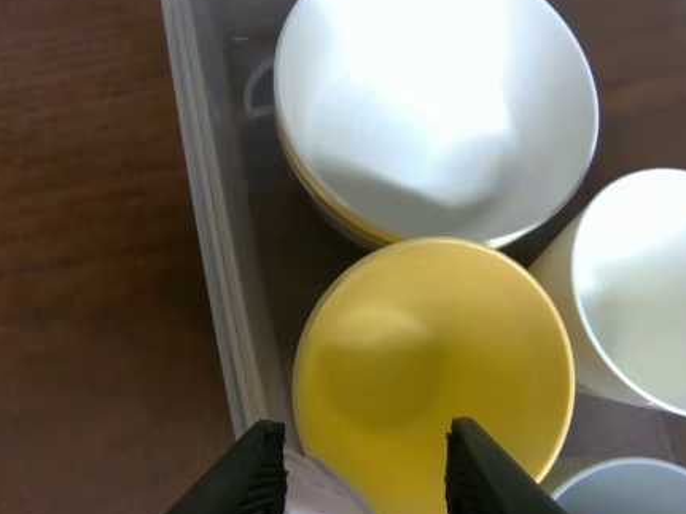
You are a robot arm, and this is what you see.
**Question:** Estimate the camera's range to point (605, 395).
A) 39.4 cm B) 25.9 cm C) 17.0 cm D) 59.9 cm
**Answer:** C

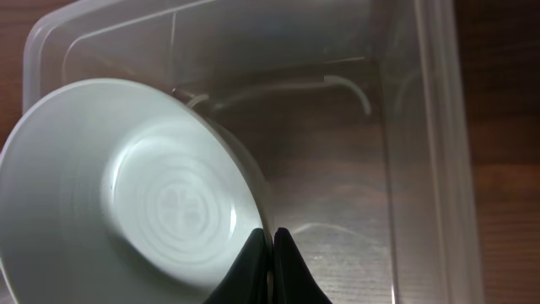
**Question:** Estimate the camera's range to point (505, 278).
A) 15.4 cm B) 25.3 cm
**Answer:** A

